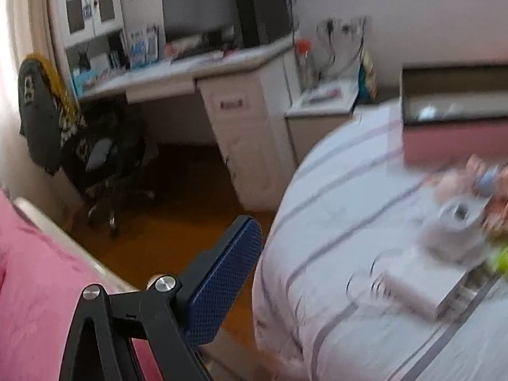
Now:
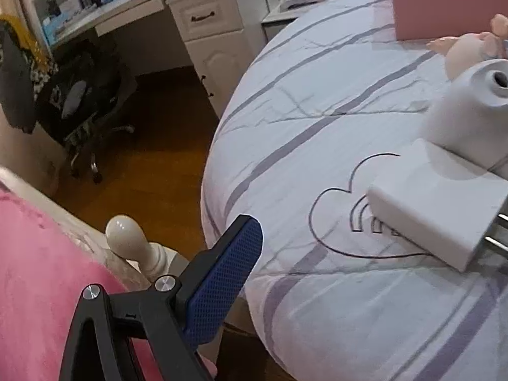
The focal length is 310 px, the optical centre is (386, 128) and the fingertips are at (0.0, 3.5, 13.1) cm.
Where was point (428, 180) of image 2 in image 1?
[417, 267]
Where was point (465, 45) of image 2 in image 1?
[445, 185]
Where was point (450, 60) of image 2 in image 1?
[436, 192]
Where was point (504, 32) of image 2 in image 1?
[474, 171]
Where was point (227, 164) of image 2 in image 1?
[288, 252]
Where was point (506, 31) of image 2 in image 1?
[475, 170]
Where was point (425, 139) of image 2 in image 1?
[416, 244]
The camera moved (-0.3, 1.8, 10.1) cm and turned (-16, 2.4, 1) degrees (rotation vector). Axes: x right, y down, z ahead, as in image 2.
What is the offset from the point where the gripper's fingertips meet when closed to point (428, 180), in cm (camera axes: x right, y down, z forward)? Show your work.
Match in image 1: (417, 267)
Lens distortion: too large to triangulate
Estimated depth ≈ 12.0 cm
Right of the camera = (x − centre x) × depth ÷ focal length = (428 − 386) × 12.0 ÷ 310 = 1.6 cm
Down from the camera = (y − centre y) × depth ÷ focal length = (180 − 128) × 12.0 ÷ 310 = 2.0 cm
From the fingertips = (right, down, depth) − fingertips = (1.6, 2.0, 12.0) − (0.0, 3.5, 13.1) = (1.6, -1.5, -1.1) cm
Between the fingers? maybe
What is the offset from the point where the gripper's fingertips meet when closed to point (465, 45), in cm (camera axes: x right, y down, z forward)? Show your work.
Match in image 1: (445, 185)
Lens distortion: too large to triangulate
Estimated depth ≈ 16.2 cm
Right of the camera ≈ 4.3 cm
Down from the camera ≈ -4.5 cm
From the fingertips = (right, down, depth) − fingertips = (4.3, -4.5, 16.2) − (0.0, 3.5, 13.1) = (4.3, -8.0, 3.1) cm
Between the fingers? no
